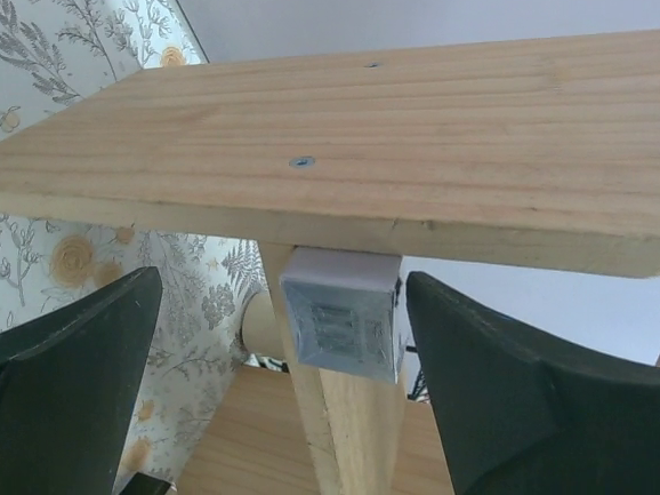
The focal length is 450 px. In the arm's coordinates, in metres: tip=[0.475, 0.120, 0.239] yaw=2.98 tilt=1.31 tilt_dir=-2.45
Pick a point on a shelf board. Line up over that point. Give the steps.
Shelf board: pixel (252, 452)
Where the gripper would land: (281, 279)
Gap right in the image: about 0.285 m (measured in the arm's xy plane; from this camera angle, the point appears left of the landing spot)
Gap up in the image: about -0.248 m
Image right, in the arm's axes = (cos(yaw), sin(yaw)) = (cos(2.98), sin(2.98)) = (-0.987, 0.161)
Image up, in the arm's axes = (-sin(yaw), cos(yaw)) = (-0.161, -0.987)
Move = gap right * image right + gap up * image up = 0.285 * (-0.987, 0.161) + (-0.248) * (-0.161, -0.987) = (-0.241, 0.291) m
New position = tip + move = (0.475, 0.120) + (-0.241, 0.291) = (0.234, 0.411) m
Distance to move = sqrt((-0.241)^2 + 0.291^2) = 0.378 m
Lined up already (within 0.02 m)? 0.378 >= 0.02, so no
